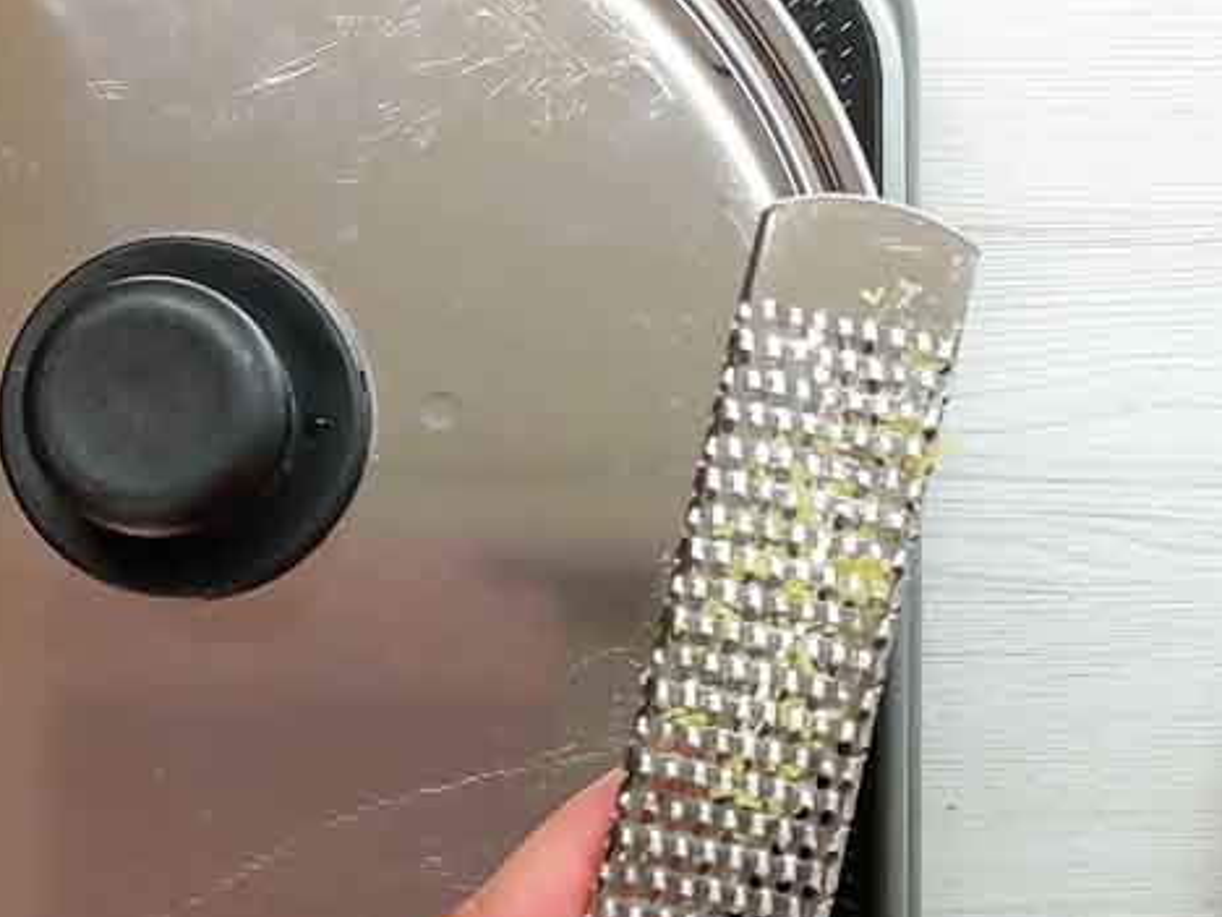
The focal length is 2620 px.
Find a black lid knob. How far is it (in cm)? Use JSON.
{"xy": [184, 419], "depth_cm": 44.5}
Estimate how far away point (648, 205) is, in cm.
48.6
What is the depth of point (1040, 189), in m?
0.607
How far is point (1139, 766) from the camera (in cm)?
60.3
